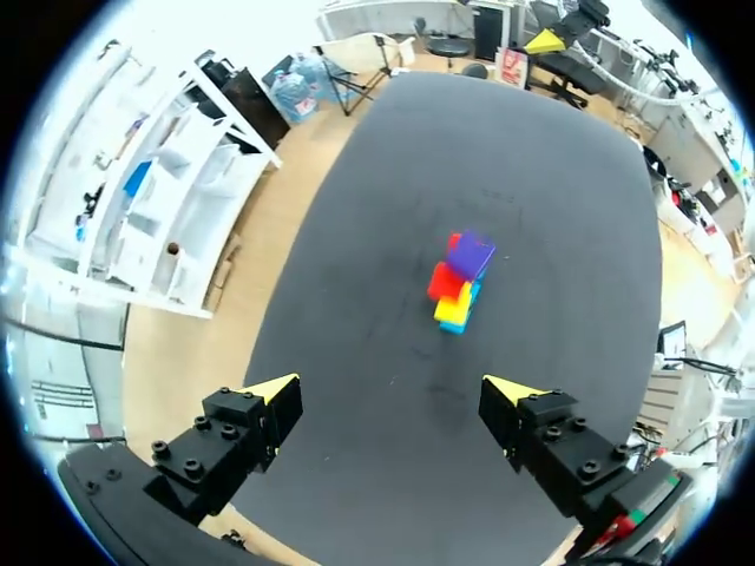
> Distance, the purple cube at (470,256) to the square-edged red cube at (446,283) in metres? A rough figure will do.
0.03
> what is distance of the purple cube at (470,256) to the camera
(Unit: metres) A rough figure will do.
0.21
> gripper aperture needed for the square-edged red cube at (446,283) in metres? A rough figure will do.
0.03
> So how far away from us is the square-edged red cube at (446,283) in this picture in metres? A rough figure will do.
0.22
